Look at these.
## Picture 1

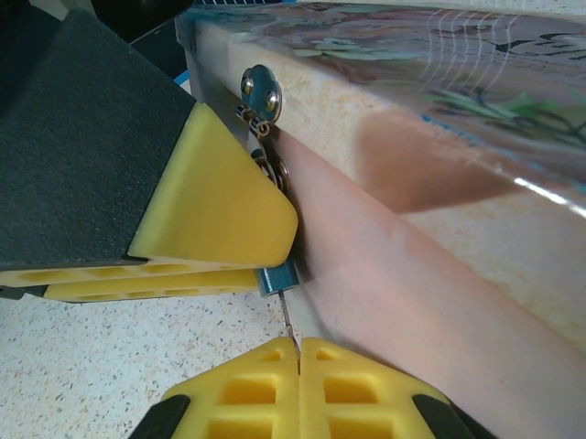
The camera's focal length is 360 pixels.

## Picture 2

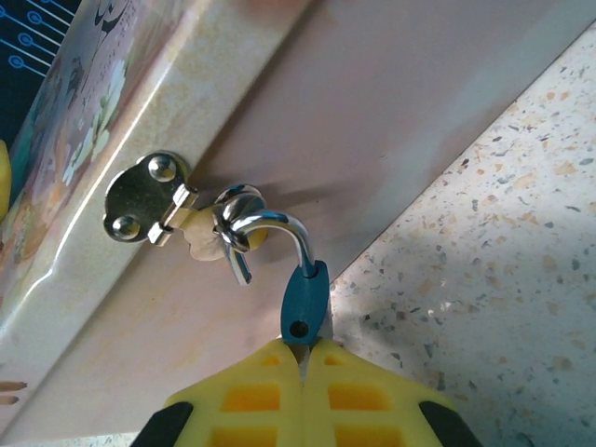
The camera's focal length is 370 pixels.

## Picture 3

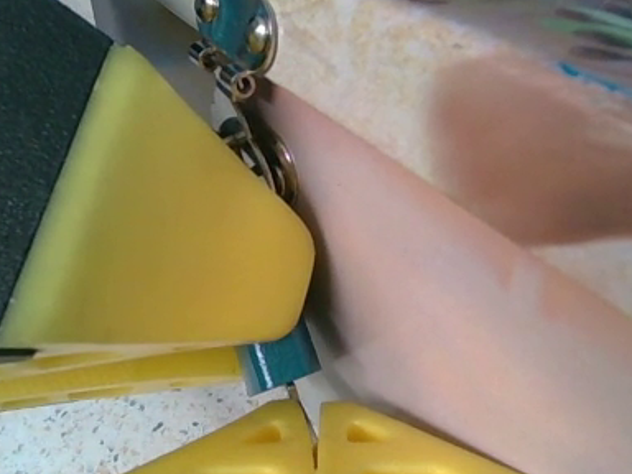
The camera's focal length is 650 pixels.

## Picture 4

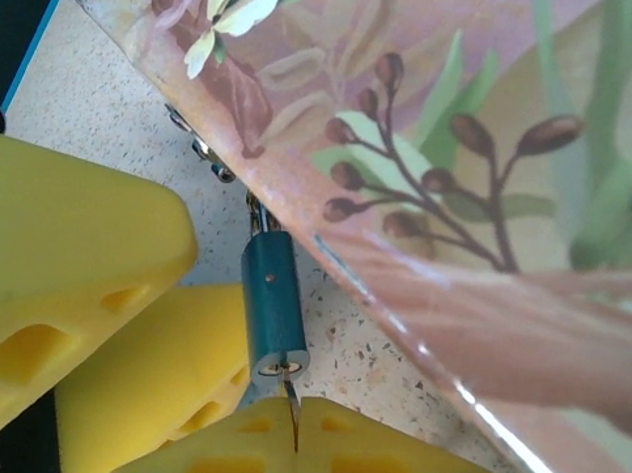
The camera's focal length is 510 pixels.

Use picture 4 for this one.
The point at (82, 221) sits 7.0cm from the camera.
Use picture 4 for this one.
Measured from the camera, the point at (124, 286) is 7.1cm away.
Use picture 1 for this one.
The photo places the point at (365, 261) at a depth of 8.2cm.
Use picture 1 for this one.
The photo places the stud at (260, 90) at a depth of 8.9cm.
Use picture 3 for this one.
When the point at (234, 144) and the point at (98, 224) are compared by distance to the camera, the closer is the point at (98, 224).
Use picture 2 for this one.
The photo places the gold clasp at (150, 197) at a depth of 7.1cm.
